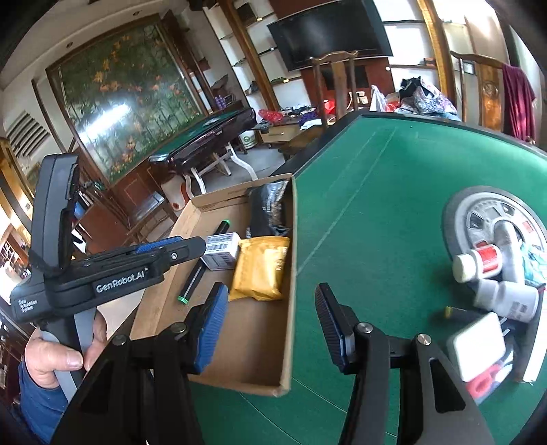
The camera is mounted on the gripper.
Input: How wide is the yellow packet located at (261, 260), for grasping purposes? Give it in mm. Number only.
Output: 51
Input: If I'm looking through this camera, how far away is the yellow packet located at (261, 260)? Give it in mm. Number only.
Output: 226
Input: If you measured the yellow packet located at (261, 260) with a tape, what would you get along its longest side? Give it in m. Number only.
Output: 0.07
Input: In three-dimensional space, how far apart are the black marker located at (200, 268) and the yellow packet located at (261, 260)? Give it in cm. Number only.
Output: 10
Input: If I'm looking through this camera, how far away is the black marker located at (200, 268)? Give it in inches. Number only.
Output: 11
